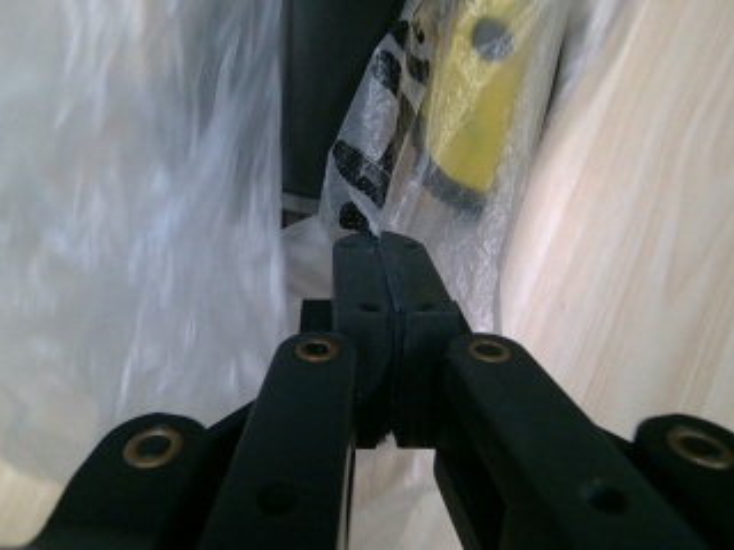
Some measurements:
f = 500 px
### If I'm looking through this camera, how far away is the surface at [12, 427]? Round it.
14 centimeters

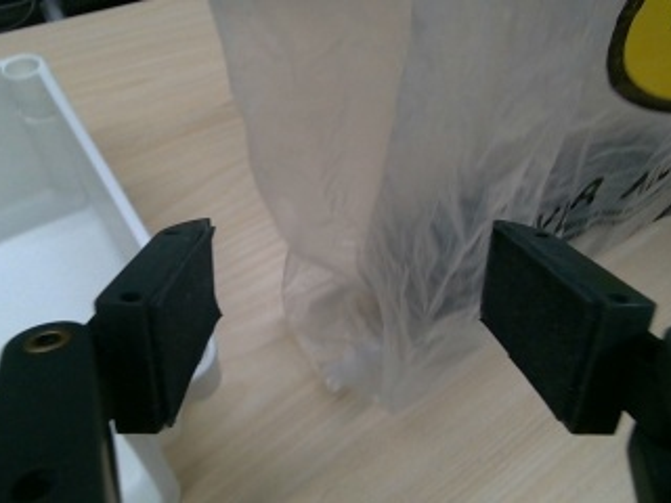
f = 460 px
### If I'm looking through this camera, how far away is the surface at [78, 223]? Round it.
26 centimeters

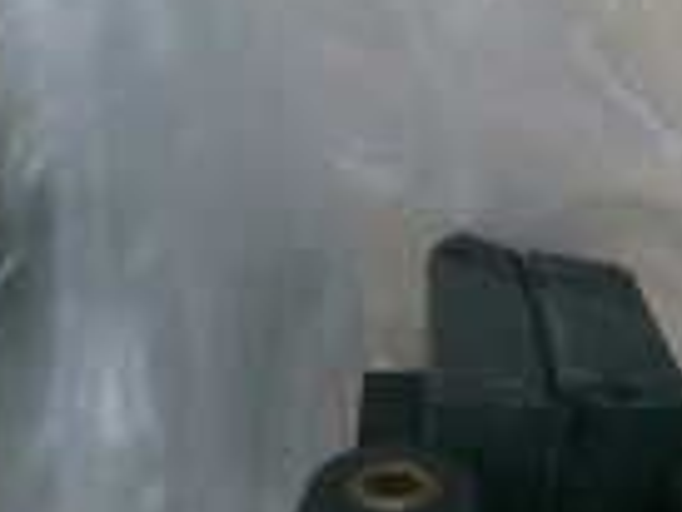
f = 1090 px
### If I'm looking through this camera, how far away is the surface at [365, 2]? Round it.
11 centimeters

